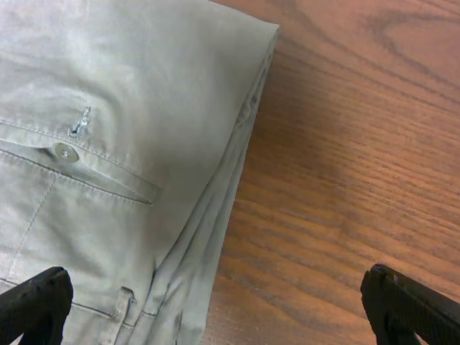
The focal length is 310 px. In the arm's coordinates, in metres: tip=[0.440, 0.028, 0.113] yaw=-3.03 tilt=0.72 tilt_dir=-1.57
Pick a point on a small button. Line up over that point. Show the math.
Small button: at (65, 152)
Where the gripper would land: (199, 268)
Gap right in the image: about -0.086 m
Gap up in the image: about 0.070 m
Image right, in the arm's axes = (cos(yaw), sin(yaw)) = (cos(-3.03), sin(-3.03)) = (-0.994, -0.111)
Image up, in the arm's axes = (-sin(yaw), cos(yaw)) = (0.111, -0.994)
Move = gap right * image right + gap up * image up = -0.086 * (-0.994, -0.111) + 0.070 * (0.111, -0.994) = (0.093, -0.060) m
New position = tip + move = (0.440, 0.028) + (0.093, -0.060) = (0.533, -0.032) m
Distance to move = sqrt(0.093^2 + (-0.060)^2) = 0.111 m
Lined up already (within 0.02 m)? 0.111 >= 0.02, so no
